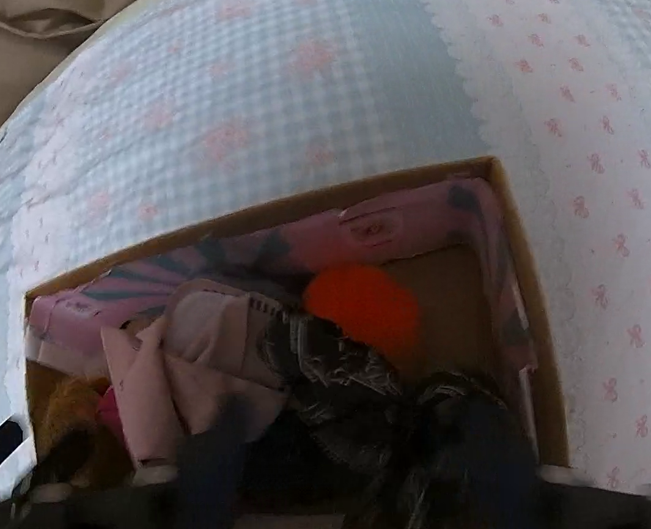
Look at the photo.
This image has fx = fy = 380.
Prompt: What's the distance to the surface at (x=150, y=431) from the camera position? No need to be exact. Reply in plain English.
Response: 13 cm.

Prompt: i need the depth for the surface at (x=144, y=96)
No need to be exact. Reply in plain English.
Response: Somewhere near 37 cm.

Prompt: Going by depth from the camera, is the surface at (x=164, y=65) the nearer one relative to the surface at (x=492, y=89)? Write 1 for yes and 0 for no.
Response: 0

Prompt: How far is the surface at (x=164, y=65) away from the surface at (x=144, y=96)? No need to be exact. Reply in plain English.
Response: I'd say 5 cm.

